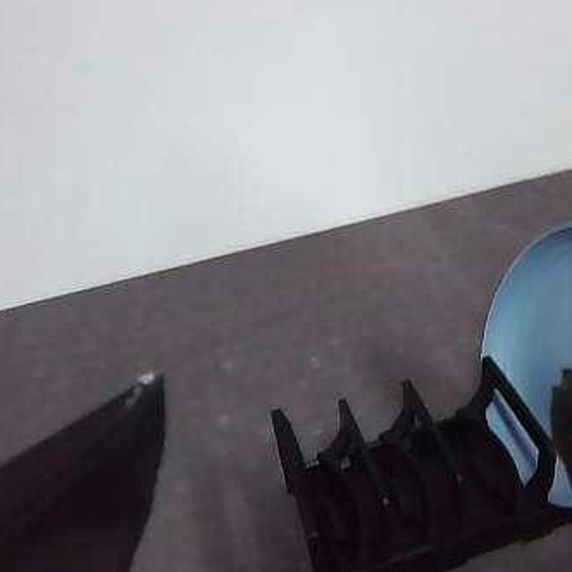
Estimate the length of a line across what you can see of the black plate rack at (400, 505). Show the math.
True size: about 12.3 cm
Edge pixels: (403, 407), (449, 568)
Size in the image = sqrt((449 - 403)^2 + (568 - 407)^2) = 167 px
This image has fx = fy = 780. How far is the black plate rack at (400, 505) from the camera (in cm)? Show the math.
Depth = focal length * true size / size in the image = 780 * 12.3 / 167 = 57.4 cm
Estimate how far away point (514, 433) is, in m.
0.61
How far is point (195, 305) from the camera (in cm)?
84.0
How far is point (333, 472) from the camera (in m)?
0.59
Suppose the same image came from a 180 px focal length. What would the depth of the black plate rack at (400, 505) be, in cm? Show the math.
Depth = focal length * true size / size in the image = 180 * 12.3 / 167 = 13.3 cm
